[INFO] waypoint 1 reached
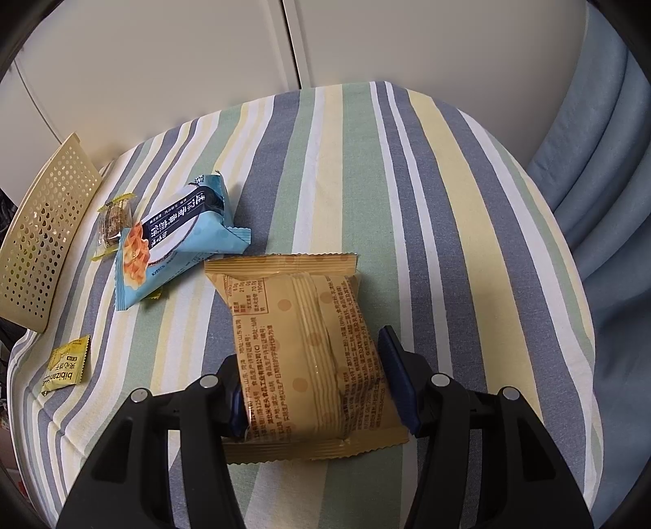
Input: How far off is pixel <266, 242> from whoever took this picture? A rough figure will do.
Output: around 6 in
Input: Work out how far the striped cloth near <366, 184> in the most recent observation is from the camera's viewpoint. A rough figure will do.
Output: around 7 in
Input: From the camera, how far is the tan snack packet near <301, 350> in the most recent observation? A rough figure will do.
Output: around 3 in
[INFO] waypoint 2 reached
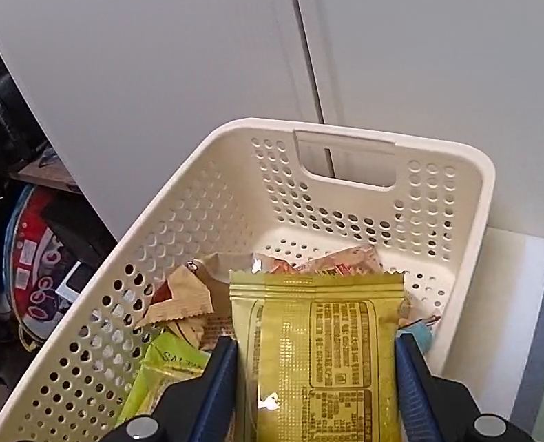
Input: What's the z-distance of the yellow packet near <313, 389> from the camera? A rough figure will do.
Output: around 4 in
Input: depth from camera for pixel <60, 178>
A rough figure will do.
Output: around 28 in
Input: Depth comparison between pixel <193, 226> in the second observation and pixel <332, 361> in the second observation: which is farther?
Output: pixel <193, 226> in the second observation
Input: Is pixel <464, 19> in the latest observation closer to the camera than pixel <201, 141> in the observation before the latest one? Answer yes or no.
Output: yes
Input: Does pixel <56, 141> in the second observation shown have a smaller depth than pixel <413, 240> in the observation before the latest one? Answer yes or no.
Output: no
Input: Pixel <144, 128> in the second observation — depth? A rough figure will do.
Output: around 17 in
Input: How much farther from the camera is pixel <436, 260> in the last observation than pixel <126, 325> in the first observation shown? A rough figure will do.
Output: 6 in
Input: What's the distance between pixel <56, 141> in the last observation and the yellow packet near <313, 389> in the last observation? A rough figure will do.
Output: around 23 in
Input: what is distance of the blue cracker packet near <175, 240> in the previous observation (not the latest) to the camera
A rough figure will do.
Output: around 5 in
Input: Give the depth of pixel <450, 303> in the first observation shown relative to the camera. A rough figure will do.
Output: around 5 in
